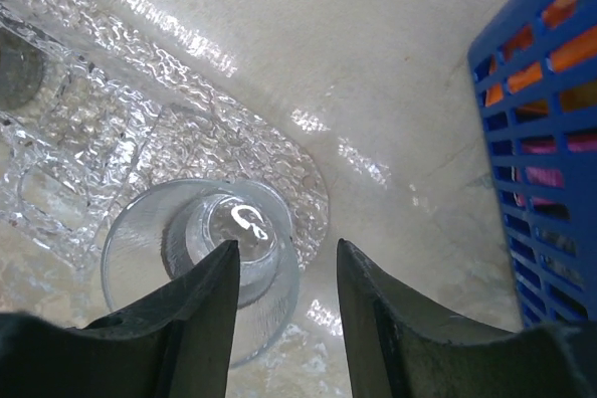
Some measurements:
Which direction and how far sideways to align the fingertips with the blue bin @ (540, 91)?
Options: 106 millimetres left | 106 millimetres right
106 millimetres right
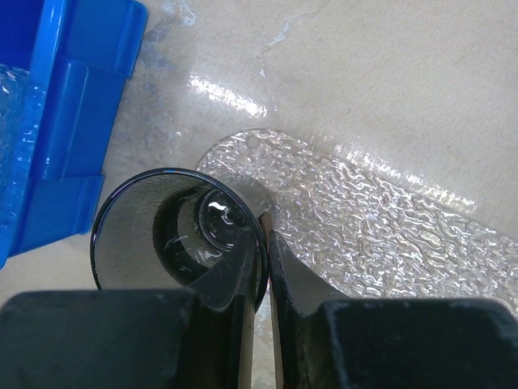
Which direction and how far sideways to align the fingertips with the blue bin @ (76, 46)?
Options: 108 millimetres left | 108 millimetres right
108 millimetres left
